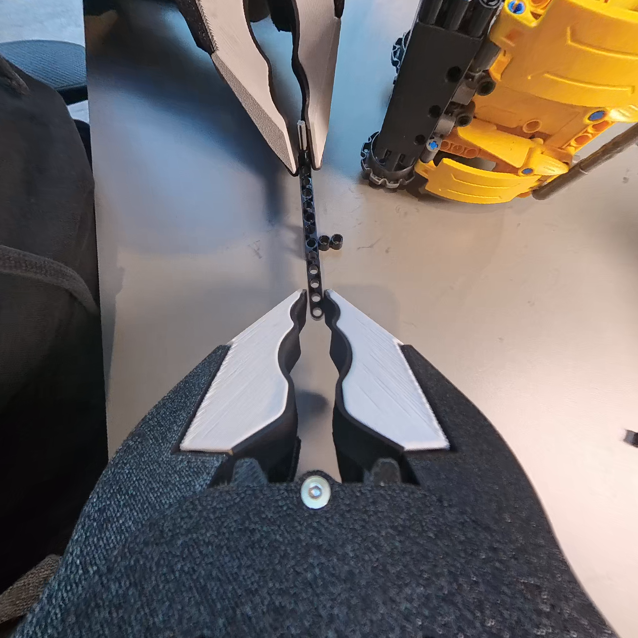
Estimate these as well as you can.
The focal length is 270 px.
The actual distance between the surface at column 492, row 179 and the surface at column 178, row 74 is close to 9.4 in.
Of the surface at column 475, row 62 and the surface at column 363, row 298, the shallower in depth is the surface at column 475, row 62.
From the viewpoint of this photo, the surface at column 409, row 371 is 3.3 in away.
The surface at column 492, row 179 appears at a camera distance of 5.5 in.
